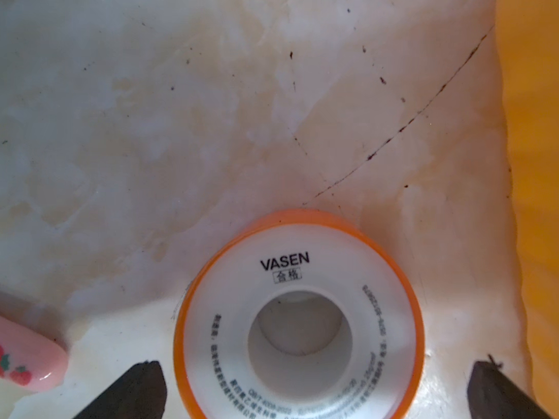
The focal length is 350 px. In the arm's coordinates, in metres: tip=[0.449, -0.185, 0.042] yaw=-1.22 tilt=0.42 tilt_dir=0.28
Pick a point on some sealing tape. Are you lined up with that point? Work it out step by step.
Sealing tape: at (295, 414)
Going straight down, the gripper lands at: (304, 342)
Gap right in the picture ~ -0.003 m
Gap up in the picture ~ -0.006 m
Picture right, in the arm's axes = (cos(yaw), sin(yaw)) = (cos(-1.22), sin(-1.22)) = (0.344, -0.939)
Picture up, in the arm's axes = (-sin(yaw), cos(yaw)) = (0.939, 0.344)
Move = gap right * picture right + gap up * picture up = -0.003 * (0.344, -0.939) + (-0.006) * (0.939, 0.344) = (-0.007, 0.001) m
Target = tip + move = (0.449, -0.185) + (-0.007, 0.001) = (0.442, -0.184) m
Length of the move = sqrt((-0.007)**2 + 0.001**2) = 0.007 m
Lined up (within 0.02 m)? 0.007 < 0.02, so yes
